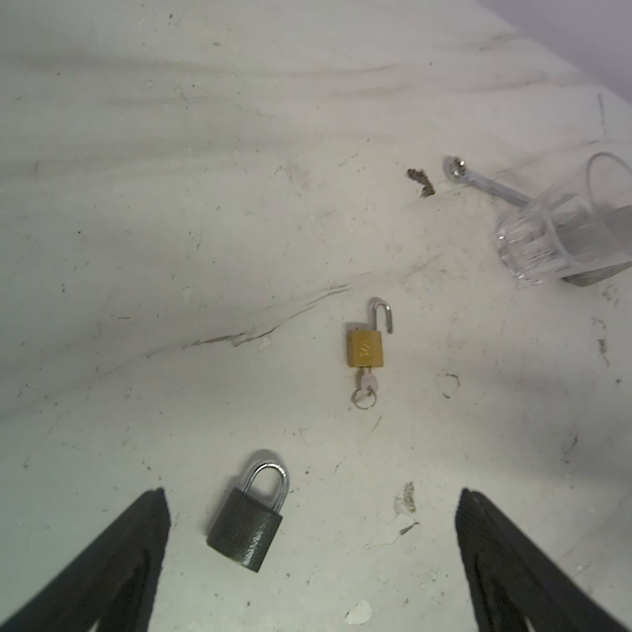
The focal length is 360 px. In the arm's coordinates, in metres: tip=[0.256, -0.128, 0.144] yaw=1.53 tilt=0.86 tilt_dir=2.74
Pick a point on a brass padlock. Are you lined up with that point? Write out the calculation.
Brass padlock: at (365, 348)
Spot straight below the gripper: (230, 476)
Offset right in the image ≈ 0.085 m
Offset up in the image ≈ 0.076 m
Image right, in the arm's axes = (cos(yaw), sin(yaw)) = (cos(1.53), sin(1.53)) = (0.041, 0.999)
Image up, in the arm's axes = (-sin(yaw), cos(yaw)) = (-0.999, 0.041)
Move = offset right × image right + offset up × image up = 0.085 × (0.041, 0.999) + 0.076 × (-0.999, 0.041) = (-0.072, 0.088) m
Goal = tip + move = (0.256, -0.128) + (-0.072, 0.088) = (0.184, -0.040) m
Length of the move = √((-0.072)² + 0.088²) = 0.114 m
Lined up (within 0.02 m)? 0.114 ≥ 0.02, so no
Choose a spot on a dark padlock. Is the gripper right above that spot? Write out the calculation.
Dark padlock: at (246, 528)
Spot straight below the gripper: (230, 476)
Offset right in the image ≈ 0.009 m
Offset up in the image ≈ -0.024 m
Image right, in the arm's axes = (cos(yaw), sin(yaw)) = (cos(1.53), sin(1.53)) = (0.041, 0.999)
Image up, in the arm's axes = (-sin(yaw), cos(yaw)) = (-0.999, 0.041)
Move = offset right × image right + offset up × image up = 0.009 × (0.041, 0.999) + (-0.024) × (-0.999, 0.041) = (0.024, 0.008) m
Goal = tip + move = (0.256, -0.128) + (0.024, 0.008) = (0.280, -0.120) m
Length of the move = √(0.024² + 0.008²) = 0.025 m
Lined up (within 0.02 m)? 0.025 ≥ 0.02, so no
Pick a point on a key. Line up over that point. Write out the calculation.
Key: at (365, 383)
Spot straight below the gripper: (230, 476)
Offset right in the image ≈ 0.088 m
Offset up in the image ≈ 0.054 m
Image right, in the arm's axes = (cos(yaw), sin(yaw)) = (cos(1.53), sin(1.53)) = (0.041, 0.999)
Image up, in the arm's axes = (-sin(yaw), cos(yaw)) = (-0.999, 0.041)
Move = offset right × image right + offset up × image up = 0.088 × (0.041, 0.999) + 0.054 × (-0.999, 0.041) = (-0.050, 0.090) m
Goal = tip + move = (0.256, -0.128) + (-0.050, 0.090) = (0.206, -0.038) m
Length of the move = √((-0.050)² + 0.090²) = 0.103 m
Already lined up (within 0.02 m)? 0.103 ≥ 0.02, so no
